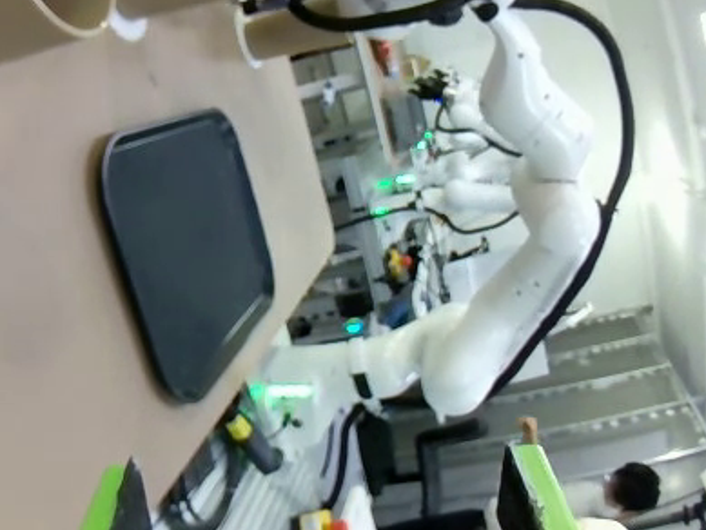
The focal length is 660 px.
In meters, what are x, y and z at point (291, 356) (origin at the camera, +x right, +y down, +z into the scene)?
(-0.110, 0.166, 1.183)

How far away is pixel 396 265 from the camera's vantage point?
2.74 metres

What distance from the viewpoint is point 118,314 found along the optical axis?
1.731ft

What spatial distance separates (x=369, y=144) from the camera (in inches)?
115.91

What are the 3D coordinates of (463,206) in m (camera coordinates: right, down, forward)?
(0.468, -0.244, 2.749)

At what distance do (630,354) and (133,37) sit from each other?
5353 mm

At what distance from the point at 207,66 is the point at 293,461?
75.2 centimetres

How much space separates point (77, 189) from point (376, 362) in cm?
71.2

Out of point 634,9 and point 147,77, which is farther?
point 634,9

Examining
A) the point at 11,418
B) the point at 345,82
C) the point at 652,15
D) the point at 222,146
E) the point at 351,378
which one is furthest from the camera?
the point at 652,15

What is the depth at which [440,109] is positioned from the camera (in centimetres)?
257.6

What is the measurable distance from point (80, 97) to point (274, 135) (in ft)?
1.70

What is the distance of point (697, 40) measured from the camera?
3.52 m

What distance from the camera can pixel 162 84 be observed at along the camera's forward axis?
675 millimetres

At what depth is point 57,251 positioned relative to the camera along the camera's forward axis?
1.515 feet

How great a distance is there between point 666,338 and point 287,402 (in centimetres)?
497.6

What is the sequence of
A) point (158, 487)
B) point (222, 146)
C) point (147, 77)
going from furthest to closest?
1. point (222, 146)
2. point (147, 77)
3. point (158, 487)

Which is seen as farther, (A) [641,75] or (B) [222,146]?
(A) [641,75]

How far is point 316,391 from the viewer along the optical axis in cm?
113.9

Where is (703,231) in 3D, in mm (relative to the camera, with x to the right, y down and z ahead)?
(2445, -209, 4155)

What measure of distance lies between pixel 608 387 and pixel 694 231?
1458 mm

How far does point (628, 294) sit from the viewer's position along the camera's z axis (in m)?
5.29

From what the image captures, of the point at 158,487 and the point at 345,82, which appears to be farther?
the point at 345,82
